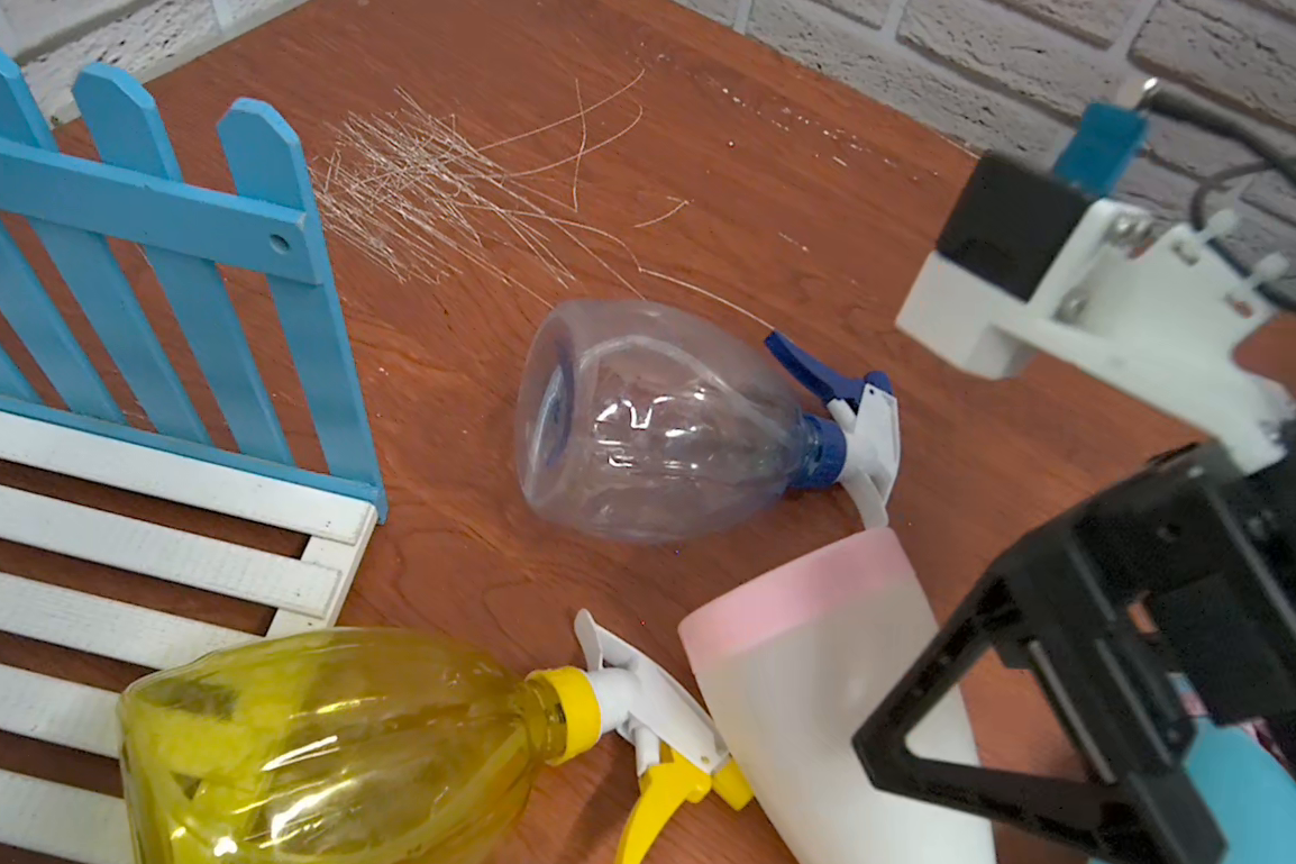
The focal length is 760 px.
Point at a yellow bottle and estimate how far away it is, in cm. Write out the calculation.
Position in the image: (325, 779)
Edge pixels: (133, 844), (566, 754)
Span in pixels = √((566 - 133)² + (844 - 754)²) = 442 px
Physical span ≈ 12.0 cm
Depth = focal length · physical span / span in pixels = 760 · 12.0 / 442 = 20.6 cm
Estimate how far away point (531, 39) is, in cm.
54.4
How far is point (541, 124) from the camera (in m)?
0.495
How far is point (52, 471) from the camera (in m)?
0.324
